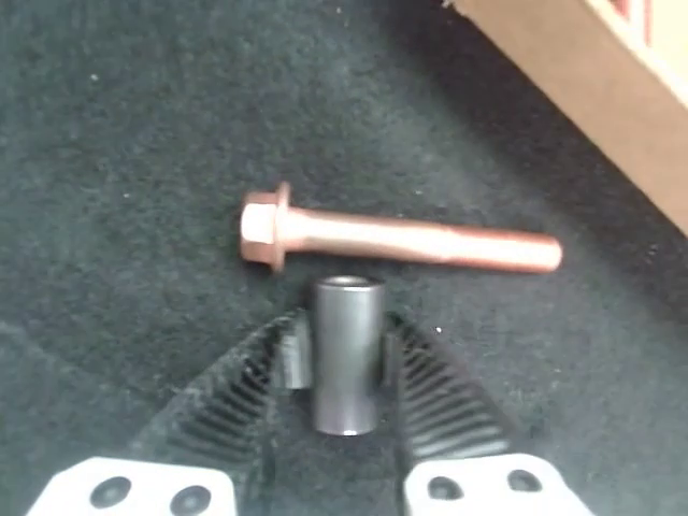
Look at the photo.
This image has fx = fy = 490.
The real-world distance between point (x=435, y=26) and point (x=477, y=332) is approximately 0.090 m.
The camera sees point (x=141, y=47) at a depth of 0.139 m.
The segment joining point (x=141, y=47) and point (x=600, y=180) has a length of 0.138 m.
